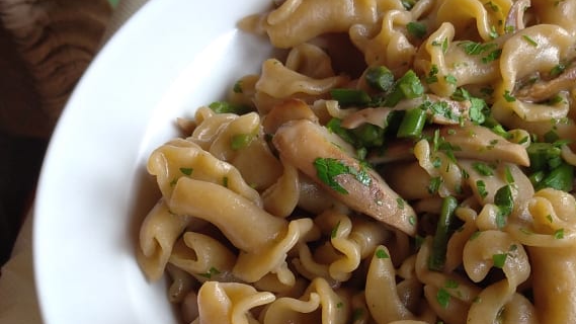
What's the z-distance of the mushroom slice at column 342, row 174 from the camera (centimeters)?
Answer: 34
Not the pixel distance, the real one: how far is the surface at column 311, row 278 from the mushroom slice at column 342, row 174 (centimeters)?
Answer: 3
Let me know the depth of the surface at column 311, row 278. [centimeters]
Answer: 36
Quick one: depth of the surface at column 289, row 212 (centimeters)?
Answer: 36
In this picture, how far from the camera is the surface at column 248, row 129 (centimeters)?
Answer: 36
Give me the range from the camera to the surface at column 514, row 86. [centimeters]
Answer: 38
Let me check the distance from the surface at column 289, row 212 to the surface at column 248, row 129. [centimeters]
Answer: 3
